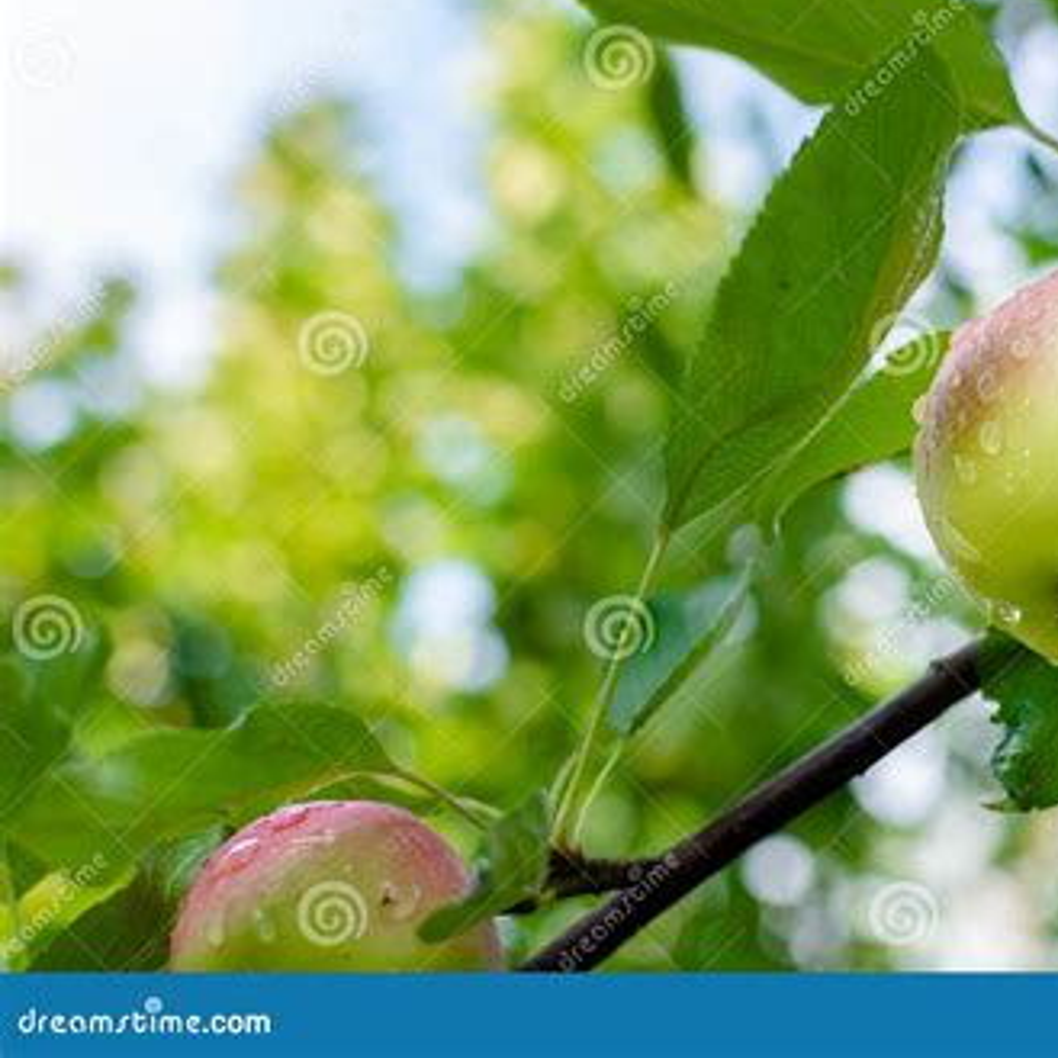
The direct distance between the leaf stem seen at 599,712 and the green leaf seen at 811,287 works out to 3 inches.
In this image, the depth of the twig seen at 763,815 is roughly 19 inches.
The longest visible dimension of the green leaf seen at 811,287 is 3 inches.
The physical length of the leaf stem seen at 599,712 comes to roughly 2 inches.
Measured from the camera, the green leaf seen at 811,287 is 17 inches away.
